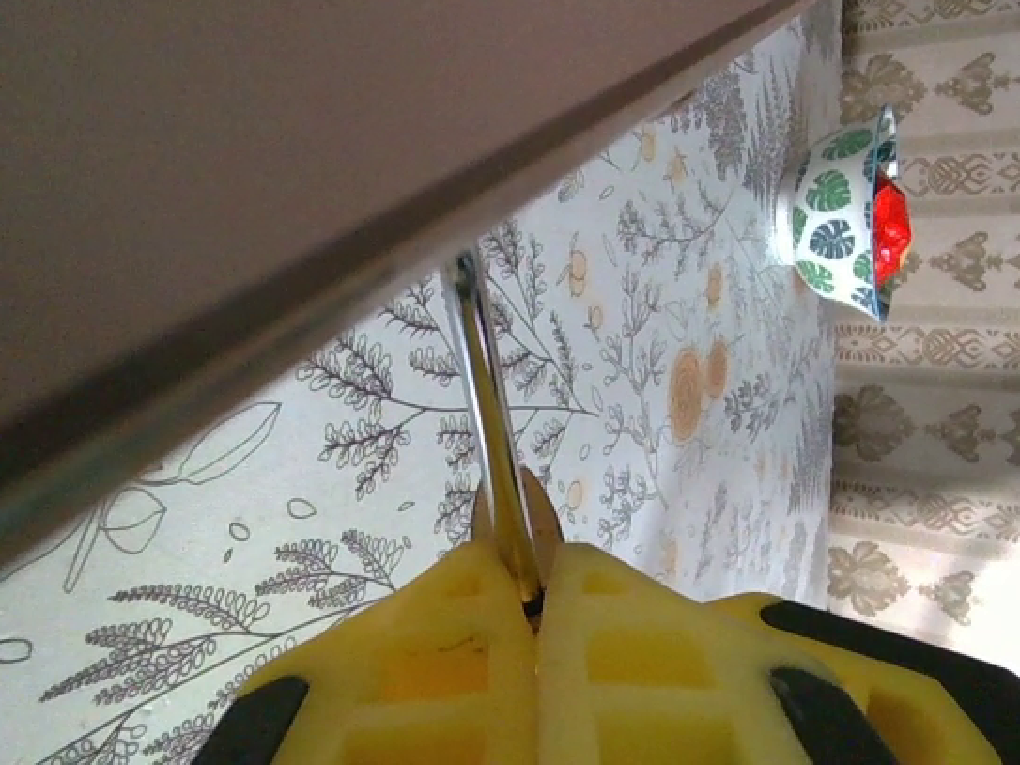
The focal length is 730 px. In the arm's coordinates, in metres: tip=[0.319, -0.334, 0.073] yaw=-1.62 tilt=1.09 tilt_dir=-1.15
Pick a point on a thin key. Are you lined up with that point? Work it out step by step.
Thin key: at (493, 408)
Spot straight below the gripper: (247, 516)
Error right in the image ≈ -0.012 m (measured parallel to the ground, though from here the point appears right of the landing spot)
Error up in the image ≈ 0.024 m
Image right, in the arm's axes = (cos(yaw), sin(yaw)) = (cos(-1.62), sin(-1.62)) = (-0.049, -0.999)
Image up, in the arm's axes = (-sin(yaw), cos(yaw)) = (0.999, -0.049)
Move = error right · image right + error up · image up = -0.012 · (-0.049, -0.999) + 0.024 · (0.999, -0.049) = (0.025, 0.011) m
New position = tip + move = (0.319, -0.334) + (0.025, 0.011) = (0.344, -0.323) m
Distance to move = √(0.025² + 0.011²) = 0.027 m
Lined up (within 0.02 m)? 0.027 ≥ 0.02, so no
